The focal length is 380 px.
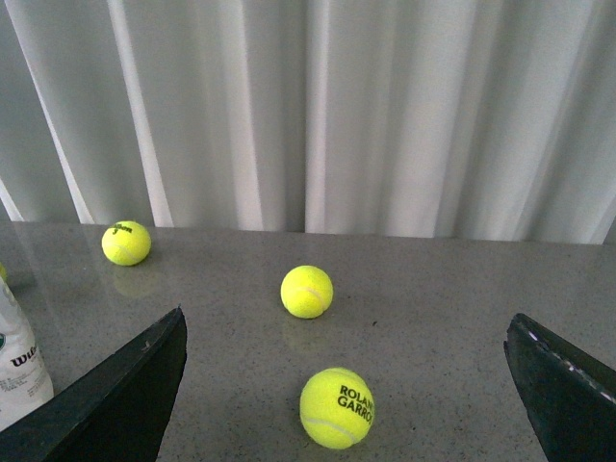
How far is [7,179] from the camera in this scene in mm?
667

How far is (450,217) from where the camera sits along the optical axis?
71.2 centimetres

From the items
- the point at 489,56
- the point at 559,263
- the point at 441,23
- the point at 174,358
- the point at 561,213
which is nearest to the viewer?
the point at 174,358

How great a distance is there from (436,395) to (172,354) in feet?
1.25

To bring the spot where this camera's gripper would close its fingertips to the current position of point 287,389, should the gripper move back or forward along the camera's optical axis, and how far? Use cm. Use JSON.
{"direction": "forward", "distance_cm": 30.4}

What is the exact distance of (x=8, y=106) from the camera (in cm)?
61.6

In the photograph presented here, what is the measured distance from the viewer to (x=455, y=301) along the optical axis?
536 mm

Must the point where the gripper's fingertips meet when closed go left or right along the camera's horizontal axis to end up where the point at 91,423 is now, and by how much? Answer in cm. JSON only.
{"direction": "left", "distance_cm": 4.4}

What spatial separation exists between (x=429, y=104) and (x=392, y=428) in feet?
1.47

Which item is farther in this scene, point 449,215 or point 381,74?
point 449,215

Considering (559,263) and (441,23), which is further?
(559,263)

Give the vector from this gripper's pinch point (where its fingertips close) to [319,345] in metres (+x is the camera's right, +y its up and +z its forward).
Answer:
(0.005, -0.109, 0.360)

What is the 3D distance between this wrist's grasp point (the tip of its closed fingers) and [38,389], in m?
0.34

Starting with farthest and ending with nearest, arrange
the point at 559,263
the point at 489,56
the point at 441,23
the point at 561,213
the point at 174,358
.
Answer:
the point at 561,213 → the point at 559,263 → the point at 489,56 → the point at 441,23 → the point at 174,358

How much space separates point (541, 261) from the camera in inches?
24.74

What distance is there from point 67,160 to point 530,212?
80.5cm

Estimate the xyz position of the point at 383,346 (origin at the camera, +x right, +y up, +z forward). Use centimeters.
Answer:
(9.0, -13.4, 46.0)

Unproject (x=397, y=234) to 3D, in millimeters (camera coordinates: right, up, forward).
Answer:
(164, 2, 709)

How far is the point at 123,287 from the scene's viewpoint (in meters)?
0.56

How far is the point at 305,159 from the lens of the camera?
0.66 m

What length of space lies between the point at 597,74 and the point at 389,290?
1.467 ft

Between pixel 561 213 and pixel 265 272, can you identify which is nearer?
pixel 265 272

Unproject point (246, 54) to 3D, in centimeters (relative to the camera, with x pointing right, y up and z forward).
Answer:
(-8.6, 25.4, 53.4)

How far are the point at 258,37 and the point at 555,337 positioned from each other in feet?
1.81

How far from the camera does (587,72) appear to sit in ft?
1.85

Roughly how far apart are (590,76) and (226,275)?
623mm

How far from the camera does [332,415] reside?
1.040ft
